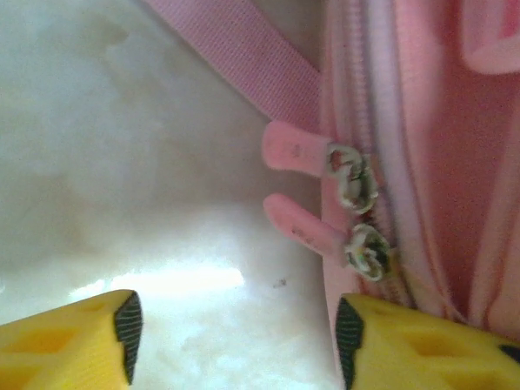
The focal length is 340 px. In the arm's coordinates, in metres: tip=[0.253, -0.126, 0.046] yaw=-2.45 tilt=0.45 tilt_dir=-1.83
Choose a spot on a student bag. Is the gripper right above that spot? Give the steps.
Student bag: pixel (424, 103)
Going straight down, the gripper lands at: (202, 258)
Error right in the image ≈ 0.035 m
Error up in the image ≈ 0.054 m
Image right, in the arm's axes = (cos(yaw), sin(yaw)) = (cos(-2.45), sin(-2.45)) = (-0.770, -0.638)
Image up, in the arm's axes = (-sin(yaw), cos(yaw)) = (0.638, -0.770)
Move = error right × image right + error up × image up = 0.035 × (-0.770, -0.638) + 0.054 × (0.638, -0.770) = (0.008, -0.064) m
Target = tip + move = (0.253, -0.126) + (0.008, -0.064) = (0.261, -0.190) m
Length of the move = √(0.008² + (-0.064)²) = 0.064 m
Lined up (within 0.02 m)? 0.064 ≥ 0.02, so no
